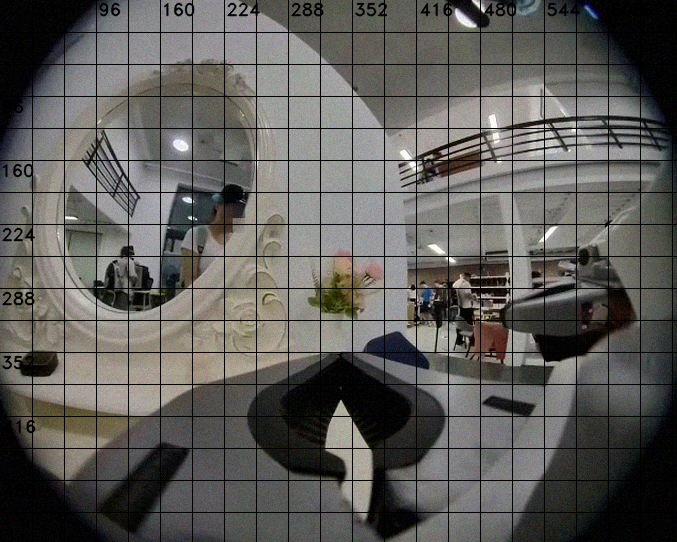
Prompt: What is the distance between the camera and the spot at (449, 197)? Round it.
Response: Close to 223 centimetres.

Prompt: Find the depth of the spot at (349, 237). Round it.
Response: I'd estimate 53 centimetres.

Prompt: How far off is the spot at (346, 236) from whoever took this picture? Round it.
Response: That's 53 centimetres.

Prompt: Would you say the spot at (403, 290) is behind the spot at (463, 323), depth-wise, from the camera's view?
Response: No

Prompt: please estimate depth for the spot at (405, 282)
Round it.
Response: Depth: 85 centimetres.

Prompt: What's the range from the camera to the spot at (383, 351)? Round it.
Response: Its depth is about 59 centimetres.

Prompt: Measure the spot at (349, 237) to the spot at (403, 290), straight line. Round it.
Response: Approximately 48 centimetres.

